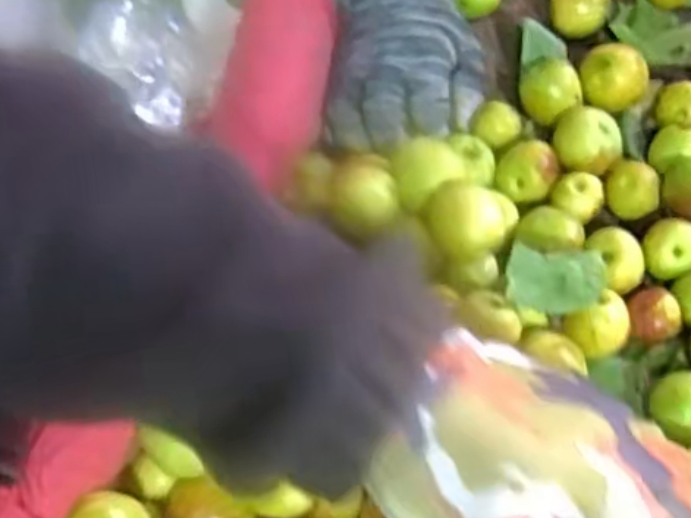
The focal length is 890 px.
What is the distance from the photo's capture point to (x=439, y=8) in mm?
548

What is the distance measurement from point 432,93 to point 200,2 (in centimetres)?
20.9

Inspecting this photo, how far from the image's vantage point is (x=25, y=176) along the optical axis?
0.25 meters

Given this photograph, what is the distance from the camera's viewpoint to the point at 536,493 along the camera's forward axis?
0.757 ft

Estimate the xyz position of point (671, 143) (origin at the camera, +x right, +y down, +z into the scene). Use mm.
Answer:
(189, -68, 506)

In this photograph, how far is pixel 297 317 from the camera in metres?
0.23

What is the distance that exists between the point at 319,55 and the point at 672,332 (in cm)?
23.9

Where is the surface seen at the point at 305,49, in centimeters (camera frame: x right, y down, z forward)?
(-2.0, -10.8, 47.1)

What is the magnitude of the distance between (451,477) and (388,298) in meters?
0.05

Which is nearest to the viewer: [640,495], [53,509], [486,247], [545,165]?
[640,495]

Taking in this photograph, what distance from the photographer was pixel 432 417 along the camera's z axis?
0.798 feet

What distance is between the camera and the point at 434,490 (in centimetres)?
23.8

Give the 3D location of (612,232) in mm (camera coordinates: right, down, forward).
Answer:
(145, -15, 475)

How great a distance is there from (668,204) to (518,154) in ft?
0.29

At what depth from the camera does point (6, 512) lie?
0.35 metres

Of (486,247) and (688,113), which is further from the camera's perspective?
(688,113)

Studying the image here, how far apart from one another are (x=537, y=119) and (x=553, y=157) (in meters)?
0.04

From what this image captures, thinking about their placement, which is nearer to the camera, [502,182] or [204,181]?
[204,181]

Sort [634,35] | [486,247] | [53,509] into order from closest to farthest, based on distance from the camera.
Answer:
[53,509] < [486,247] < [634,35]

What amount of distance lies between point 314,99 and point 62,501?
240mm

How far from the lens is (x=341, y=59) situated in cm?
53.8

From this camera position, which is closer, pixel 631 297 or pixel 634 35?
pixel 631 297

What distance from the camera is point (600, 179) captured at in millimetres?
503
